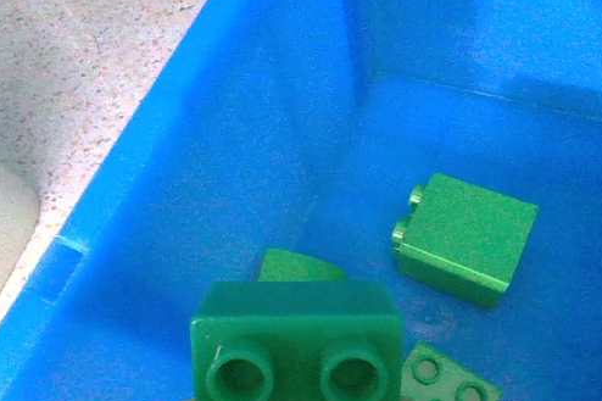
When the green brick at pixel (282, 266) is moved to the green lego at pixel (461, 241), does it go right or left in the photo? Format: JSON
Answer: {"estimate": "right"}
Is the green lego at pixel (461, 241) narrower than a width of 2 centimeters? Format: JSON
Answer: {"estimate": false}
The blue tray at pixel (339, 77) stays where it is. Does the green lego at pixel (461, 241) need to be moved left or right to reach it? Format: JSON
Answer: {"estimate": "left"}
On screen, relative to the blue tray at pixel (339, 77), is the green lego at pixel (461, 241) up or down? Format: JSON
Answer: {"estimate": "down"}
To get to the green brick at pixel (282, 266), what vertical direction in the photo does the blue tray at pixel (339, 77) need to move in? Format: JSON
Answer: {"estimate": "down"}
